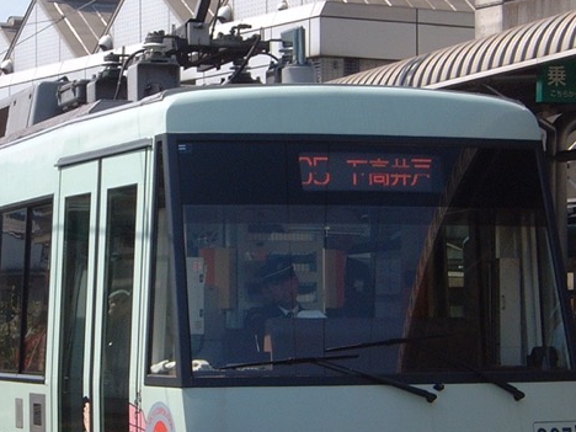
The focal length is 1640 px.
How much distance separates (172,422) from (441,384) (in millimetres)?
1333

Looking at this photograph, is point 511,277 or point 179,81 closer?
point 511,277

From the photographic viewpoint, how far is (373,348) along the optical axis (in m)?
7.88

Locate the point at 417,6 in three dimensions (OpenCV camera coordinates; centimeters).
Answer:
(281, -453, 3581)

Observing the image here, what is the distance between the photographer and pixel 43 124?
9988 mm

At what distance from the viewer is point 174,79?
10.1 metres

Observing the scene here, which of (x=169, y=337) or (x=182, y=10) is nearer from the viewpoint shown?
(x=169, y=337)

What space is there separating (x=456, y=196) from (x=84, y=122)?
82.8 inches

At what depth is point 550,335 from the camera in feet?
27.6

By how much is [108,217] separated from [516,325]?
84.8 inches

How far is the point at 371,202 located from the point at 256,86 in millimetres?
822

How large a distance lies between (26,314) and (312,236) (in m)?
2.26

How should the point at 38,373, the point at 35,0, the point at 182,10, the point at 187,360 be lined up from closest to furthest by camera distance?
the point at 187,360 < the point at 38,373 < the point at 182,10 < the point at 35,0

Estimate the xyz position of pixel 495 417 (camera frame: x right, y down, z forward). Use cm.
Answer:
(101, 98, 802)

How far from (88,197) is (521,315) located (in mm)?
2359

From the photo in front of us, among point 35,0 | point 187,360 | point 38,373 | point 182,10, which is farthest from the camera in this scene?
point 35,0

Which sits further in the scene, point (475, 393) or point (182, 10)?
point (182, 10)

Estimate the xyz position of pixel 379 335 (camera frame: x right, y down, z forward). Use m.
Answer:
(0.44, 0.58, 7.92)

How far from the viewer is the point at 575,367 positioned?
838 cm

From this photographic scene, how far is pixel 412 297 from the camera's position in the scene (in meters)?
8.02

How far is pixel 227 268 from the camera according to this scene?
25.6 ft

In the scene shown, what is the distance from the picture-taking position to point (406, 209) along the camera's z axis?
8.17m

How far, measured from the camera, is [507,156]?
8.57 m
